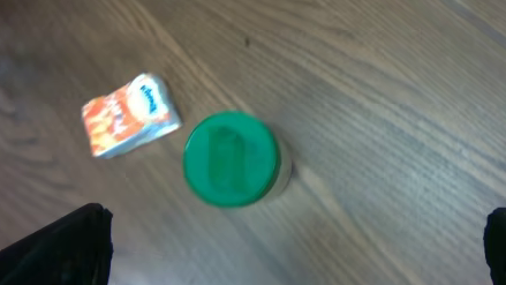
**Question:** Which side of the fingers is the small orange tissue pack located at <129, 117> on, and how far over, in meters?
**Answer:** left: 0.155

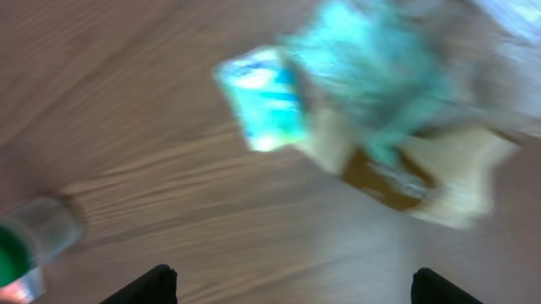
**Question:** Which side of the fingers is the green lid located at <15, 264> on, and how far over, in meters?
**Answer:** left: 0.270

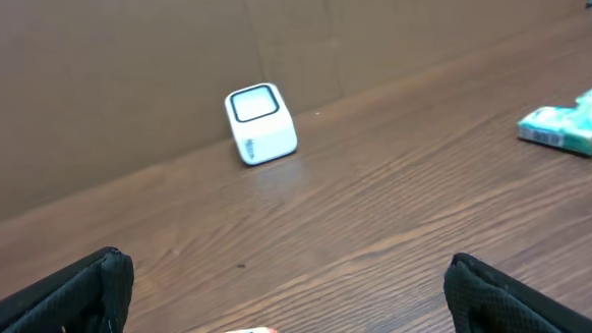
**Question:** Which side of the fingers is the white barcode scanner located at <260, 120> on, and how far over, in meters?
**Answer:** left: 0.038

